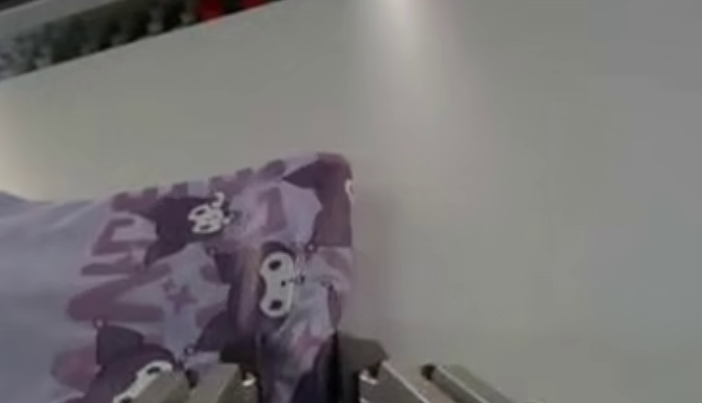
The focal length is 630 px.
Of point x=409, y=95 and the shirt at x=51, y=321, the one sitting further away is point x=409, y=95.
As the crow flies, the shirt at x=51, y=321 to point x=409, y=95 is 210 mm.
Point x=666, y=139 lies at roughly 269 mm from the camera.
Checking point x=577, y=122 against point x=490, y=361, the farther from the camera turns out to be point x=577, y=122.
